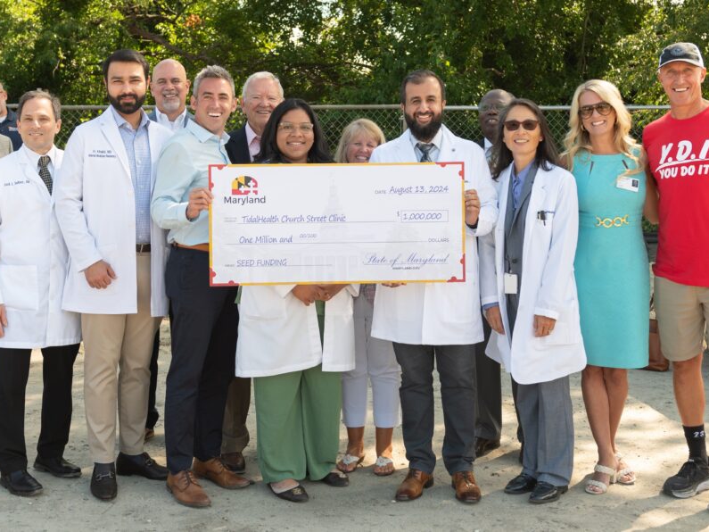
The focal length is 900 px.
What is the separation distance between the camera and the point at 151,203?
481 cm

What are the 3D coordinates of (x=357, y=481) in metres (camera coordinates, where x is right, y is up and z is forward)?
(0.02, -1.23, 5.15)

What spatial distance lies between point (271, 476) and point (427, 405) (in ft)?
3.04

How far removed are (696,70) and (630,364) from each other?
5.26 feet

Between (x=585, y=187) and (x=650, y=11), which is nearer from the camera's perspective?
(x=585, y=187)

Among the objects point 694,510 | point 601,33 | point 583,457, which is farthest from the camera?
point 601,33

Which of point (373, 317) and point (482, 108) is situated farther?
point (482, 108)

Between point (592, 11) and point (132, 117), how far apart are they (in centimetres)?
1324

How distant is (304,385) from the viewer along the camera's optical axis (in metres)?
4.99

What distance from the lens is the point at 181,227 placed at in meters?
4.71

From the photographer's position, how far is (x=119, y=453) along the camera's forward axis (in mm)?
5191

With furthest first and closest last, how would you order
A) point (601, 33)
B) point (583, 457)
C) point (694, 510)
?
1. point (601, 33)
2. point (583, 457)
3. point (694, 510)

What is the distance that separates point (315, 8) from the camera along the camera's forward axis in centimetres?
1732

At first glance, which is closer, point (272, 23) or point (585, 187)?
point (585, 187)

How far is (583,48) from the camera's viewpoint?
16.4m

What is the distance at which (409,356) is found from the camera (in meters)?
4.87

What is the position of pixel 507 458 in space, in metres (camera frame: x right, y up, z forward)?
(0.94, -1.18, 5.53)

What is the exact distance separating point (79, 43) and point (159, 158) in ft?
43.0

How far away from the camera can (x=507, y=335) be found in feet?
15.9

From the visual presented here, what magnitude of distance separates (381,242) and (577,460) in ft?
6.32

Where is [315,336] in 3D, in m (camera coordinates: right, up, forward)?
(-0.21, -0.38, 4.84)

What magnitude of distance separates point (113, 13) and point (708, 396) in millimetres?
14469

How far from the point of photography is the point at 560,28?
1604 centimetres
